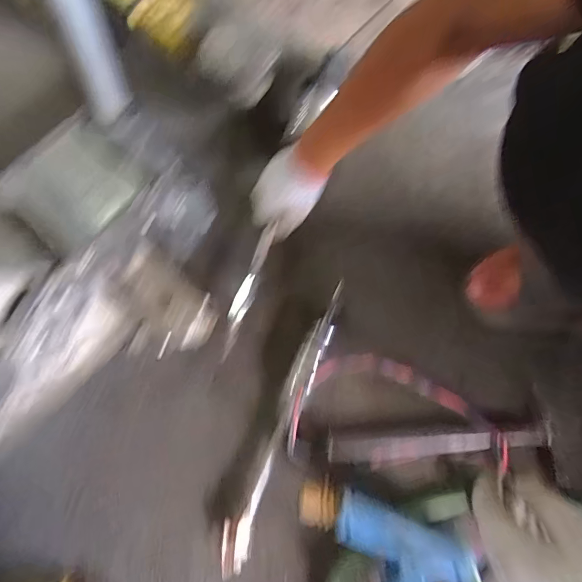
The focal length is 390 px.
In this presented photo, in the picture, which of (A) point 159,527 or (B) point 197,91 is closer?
(A) point 159,527

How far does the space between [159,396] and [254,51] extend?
56.2 cm

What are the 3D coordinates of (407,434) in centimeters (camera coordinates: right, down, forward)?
(15.5, 19.1, 52.6)

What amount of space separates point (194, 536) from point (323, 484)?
0.186 m

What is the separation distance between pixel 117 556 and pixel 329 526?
0.265 m

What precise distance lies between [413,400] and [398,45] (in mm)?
421

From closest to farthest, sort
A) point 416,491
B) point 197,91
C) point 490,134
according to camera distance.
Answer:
point 416,491, point 490,134, point 197,91

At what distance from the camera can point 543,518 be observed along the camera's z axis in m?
0.297

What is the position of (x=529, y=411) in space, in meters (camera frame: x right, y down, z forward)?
(0.322, 0.163, 0.533)

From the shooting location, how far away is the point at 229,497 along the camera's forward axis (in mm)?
538

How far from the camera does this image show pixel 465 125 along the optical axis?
0.689 metres

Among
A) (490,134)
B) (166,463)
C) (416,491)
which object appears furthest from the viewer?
(490,134)

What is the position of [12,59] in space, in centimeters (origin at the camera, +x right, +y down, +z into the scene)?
(-66.1, -54.9, 93.6)

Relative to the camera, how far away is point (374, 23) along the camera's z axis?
76.9 centimetres

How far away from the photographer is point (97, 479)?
1.743ft

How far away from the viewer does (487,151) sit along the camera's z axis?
2.178 ft

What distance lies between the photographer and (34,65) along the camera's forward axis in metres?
0.959

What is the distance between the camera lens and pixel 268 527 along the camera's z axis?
0.511m

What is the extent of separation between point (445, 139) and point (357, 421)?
50.6cm

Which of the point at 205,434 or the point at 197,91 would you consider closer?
the point at 205,434

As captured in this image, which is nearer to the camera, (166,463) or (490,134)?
(166,463)

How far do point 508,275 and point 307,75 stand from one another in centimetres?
49.5

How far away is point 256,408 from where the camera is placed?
59.5 cm
